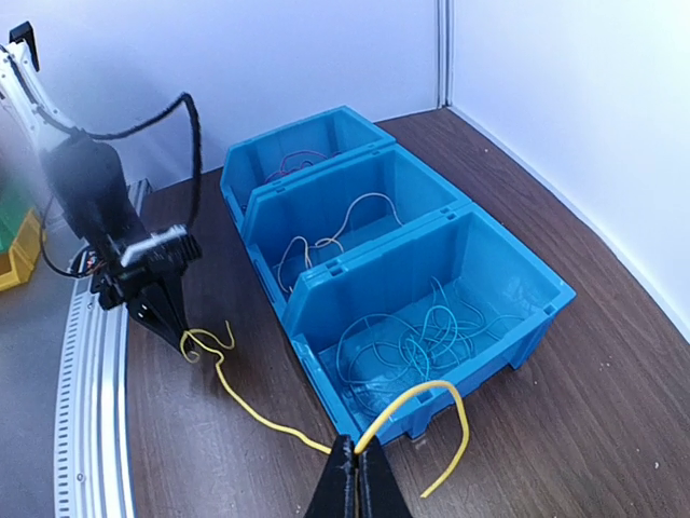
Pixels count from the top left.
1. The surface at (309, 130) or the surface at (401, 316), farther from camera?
surface at (309, 130)
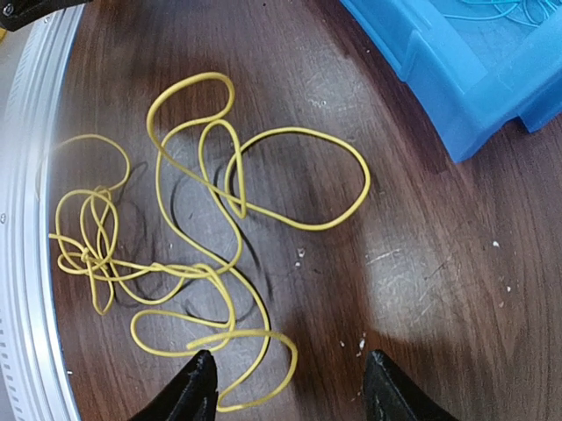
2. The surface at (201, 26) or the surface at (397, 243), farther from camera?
surface at (201, 26)
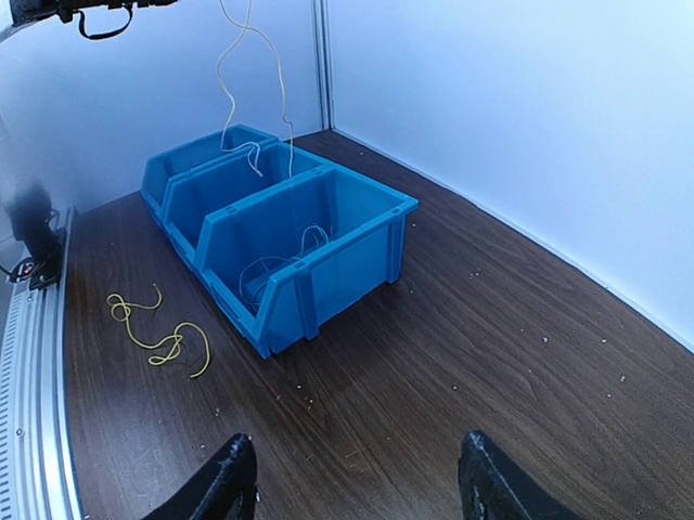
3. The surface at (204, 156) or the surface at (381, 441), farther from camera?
surface at (204, 156)
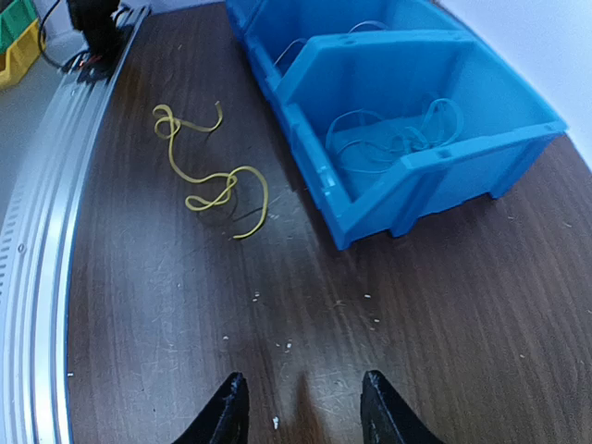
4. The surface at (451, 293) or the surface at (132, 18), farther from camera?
surface at (132, 18)
